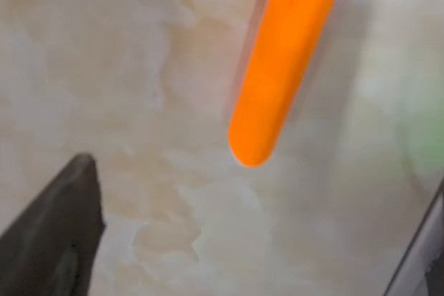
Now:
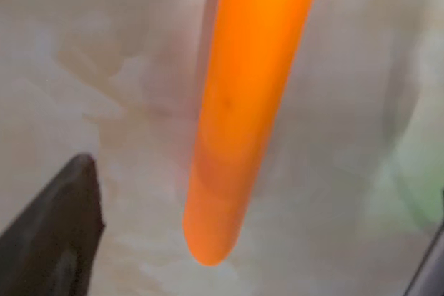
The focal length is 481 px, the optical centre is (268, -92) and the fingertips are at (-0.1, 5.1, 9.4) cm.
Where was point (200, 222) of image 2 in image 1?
[247, 120]
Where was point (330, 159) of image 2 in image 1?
[360, 83]
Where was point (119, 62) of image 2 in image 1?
out of view
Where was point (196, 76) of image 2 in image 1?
out of view
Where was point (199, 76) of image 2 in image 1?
out of view
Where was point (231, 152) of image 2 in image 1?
[287, 43]
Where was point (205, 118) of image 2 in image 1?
[269, 15]
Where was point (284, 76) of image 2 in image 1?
out of view
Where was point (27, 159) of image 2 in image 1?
[107, 62]
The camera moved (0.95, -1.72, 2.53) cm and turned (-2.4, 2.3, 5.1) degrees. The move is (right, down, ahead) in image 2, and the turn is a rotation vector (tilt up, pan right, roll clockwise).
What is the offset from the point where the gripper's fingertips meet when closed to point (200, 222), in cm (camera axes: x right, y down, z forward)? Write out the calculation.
Match in image 1: (247, 120)
Lens distortion: small
With the camera's turn undone = (247, 120) rotated by (2.4, -2.3, -5.1) degrees = (246, 99)
Shift in y = 99 − 222 = -123 px
Pixels from centre = 99 − (-92) = 191 px
Depth = (focal length × move down − pixels from centre × move ahead) ÷ shift = (481 × (-1.72) − 191 × 2.53) ÷ (-123) = (-827.32 − 483.23) ÷ (-123) = -1310.55 ÷ (-123) = 10.7 cm
Right of the camera ≈ -1.5 cm
Down from the camera ≈ 6.5 cm
From the fingertips = (right, down, depth) − fingertips = (-1.5, 6.5, 10.7) − (-0.1, 5.1, 9.4) = (-1.4, 1.4, 1.3) cm
If I closed now, would that point be between the fingertips? no
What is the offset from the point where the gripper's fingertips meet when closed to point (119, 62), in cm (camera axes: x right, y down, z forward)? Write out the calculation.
Match in image 1: out of view, so can't triangulate
Depth ≈ 9.9 cm
Right of the camera ≈ -3.1 cm
Down from the camera ≈ 3.0 cm
From the fingertips = (right, down, depth) − fingertips = (-3.1, 3.0, 9.9) − (-0.1, 5.1, 9.4) = (-3.0, -2.1, 0.5) cm
If I closed now, would that point be between the fingertips? maybe
